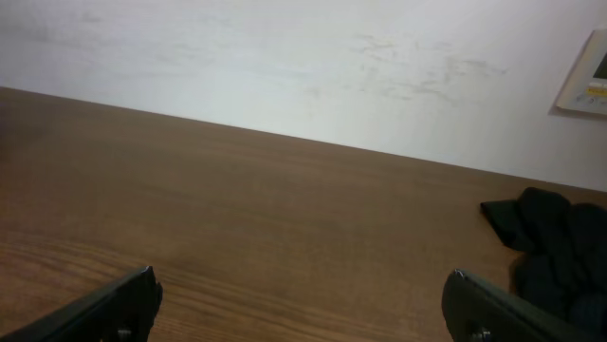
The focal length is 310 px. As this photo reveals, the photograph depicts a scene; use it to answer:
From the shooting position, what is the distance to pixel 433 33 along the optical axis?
50.4 cm

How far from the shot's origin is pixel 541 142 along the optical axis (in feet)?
1.809

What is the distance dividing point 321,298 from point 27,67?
797 mm

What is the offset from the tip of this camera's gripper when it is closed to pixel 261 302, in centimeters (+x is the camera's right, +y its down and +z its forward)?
(-3.7, 8.9, 19.3)

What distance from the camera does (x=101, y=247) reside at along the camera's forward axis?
32.5 centimetres

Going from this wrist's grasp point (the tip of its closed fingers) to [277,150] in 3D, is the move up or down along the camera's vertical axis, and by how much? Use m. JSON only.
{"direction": "up", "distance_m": 0.071}

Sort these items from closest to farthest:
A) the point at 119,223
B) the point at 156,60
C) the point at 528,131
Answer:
the point at 119,223 < the point at 528,131 < the point at 156,60

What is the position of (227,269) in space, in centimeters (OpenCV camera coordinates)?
(-7.6, 10.3, 31.8)

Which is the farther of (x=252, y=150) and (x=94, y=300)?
(x=252, y=150)

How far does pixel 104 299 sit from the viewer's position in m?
0.070

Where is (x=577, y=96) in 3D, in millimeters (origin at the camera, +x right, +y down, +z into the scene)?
(449, -119, 495)

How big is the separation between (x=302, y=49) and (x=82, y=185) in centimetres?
40.6

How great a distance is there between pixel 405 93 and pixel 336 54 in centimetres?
14.3

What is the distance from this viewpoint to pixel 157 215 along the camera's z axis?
1.244ft

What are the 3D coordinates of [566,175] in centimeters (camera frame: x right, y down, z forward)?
(49.7, 1.0, 57.0)

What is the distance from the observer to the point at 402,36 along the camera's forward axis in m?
0.515

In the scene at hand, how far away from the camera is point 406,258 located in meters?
0.361

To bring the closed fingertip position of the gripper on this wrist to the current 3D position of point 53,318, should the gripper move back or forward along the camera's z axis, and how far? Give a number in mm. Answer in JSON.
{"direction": "back", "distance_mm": 34}

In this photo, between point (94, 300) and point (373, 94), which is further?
point (373, 94)

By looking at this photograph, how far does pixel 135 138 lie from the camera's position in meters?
0.558

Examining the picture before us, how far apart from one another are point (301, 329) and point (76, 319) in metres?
0.239

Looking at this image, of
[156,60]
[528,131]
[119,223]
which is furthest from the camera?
[156,60]

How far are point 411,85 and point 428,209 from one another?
0.229 m

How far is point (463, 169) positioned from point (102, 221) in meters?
0.597

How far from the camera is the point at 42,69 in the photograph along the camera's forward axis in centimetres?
66.2

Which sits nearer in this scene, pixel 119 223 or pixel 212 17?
pixel 119 223

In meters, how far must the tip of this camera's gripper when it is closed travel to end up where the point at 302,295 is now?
0.223
